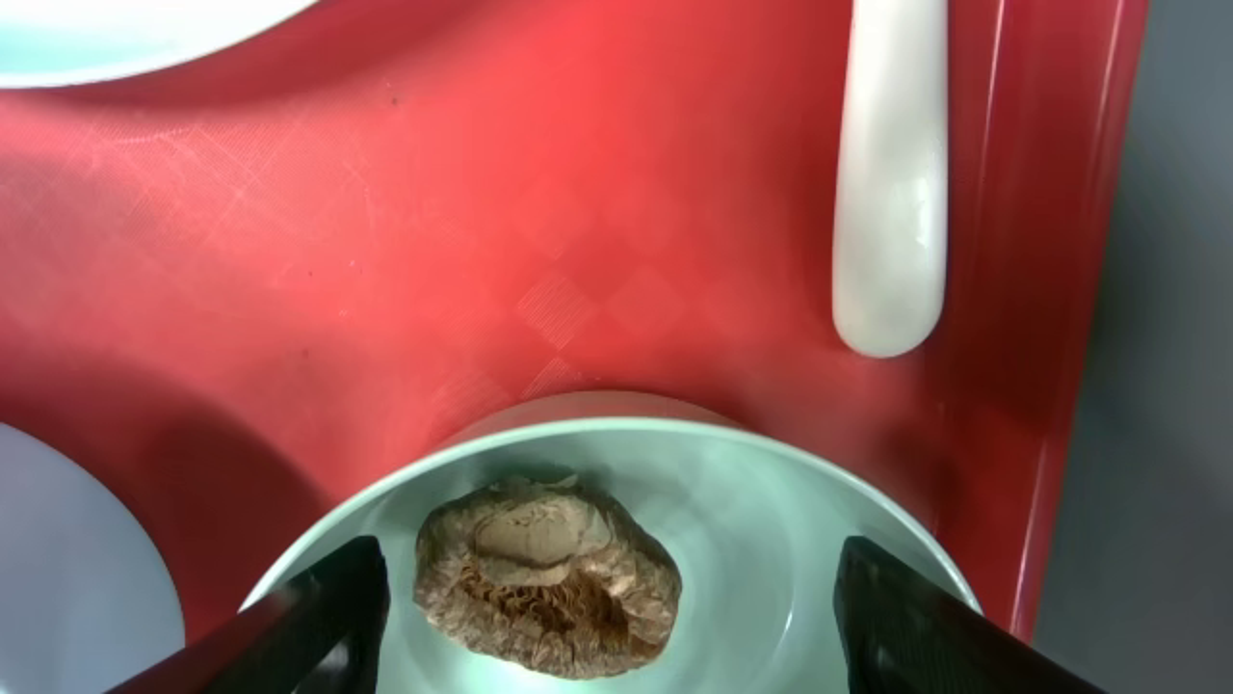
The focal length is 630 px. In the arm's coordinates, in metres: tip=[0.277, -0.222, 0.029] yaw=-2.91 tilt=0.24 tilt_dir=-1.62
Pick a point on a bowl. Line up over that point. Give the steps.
Bowl: pixel (752, 509)
Spot straight below the gripper: (609, 551)
Gap right in the image: about 0.031 m
Gap up in the image: about -0.007 m, ignoring height (the point only appears above the landing spot because of the viewpoint)
Image right, in the arm's axes = (cos(yaw), sin(yaw)) = (cos(-2.91), sin(-2.91)) = (-0.973, -0.230)
Image up, in the arm's axes = (-sin(yaw), cos(yaw)) = (0.230, -0.973)
Move = gap right * image right + gap up * image up = 0.031 * (-0.973, -0.230) + (-0.007) * (0.230, -0.973) = (-0.032, 0.000) m
New position = tip + move = (0.277, -0.222) + (-0.032, 0.000) = (0.245, -0.222) m
Distance to move = sqrt((-0.032)^2 + 0.000^2) = 0.032 m
Lined up before moving (within 0.02 m)? 0.032 >= 0.02, so no
